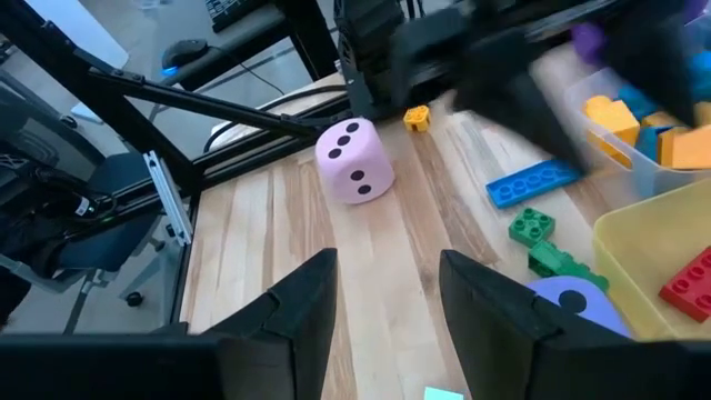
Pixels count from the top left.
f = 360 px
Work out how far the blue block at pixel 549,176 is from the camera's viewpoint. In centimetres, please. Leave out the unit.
38.9
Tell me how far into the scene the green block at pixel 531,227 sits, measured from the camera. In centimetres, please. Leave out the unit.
35.2
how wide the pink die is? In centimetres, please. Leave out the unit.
8.1
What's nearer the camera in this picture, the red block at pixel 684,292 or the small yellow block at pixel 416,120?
red block
